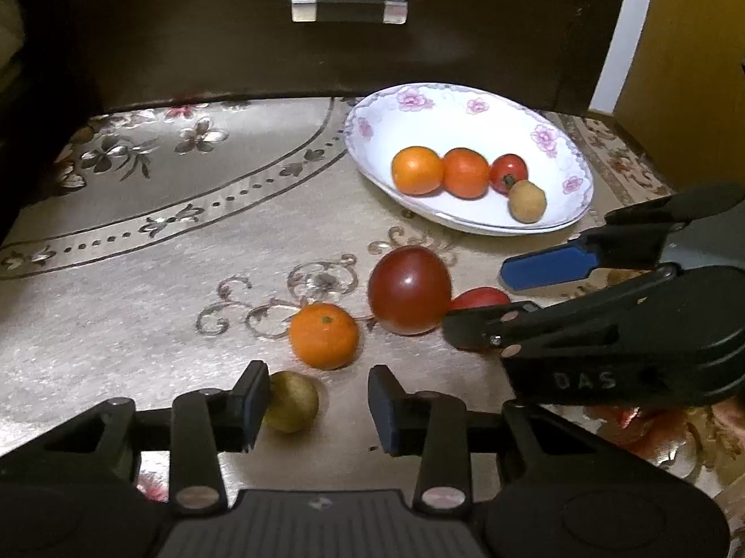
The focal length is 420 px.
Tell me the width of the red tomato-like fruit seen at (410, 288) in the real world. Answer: About 4.0 cm
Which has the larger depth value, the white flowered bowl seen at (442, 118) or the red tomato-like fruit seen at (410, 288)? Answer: The white flowered bowl
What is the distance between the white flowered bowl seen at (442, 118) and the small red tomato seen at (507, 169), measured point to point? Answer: About 9.3 cm
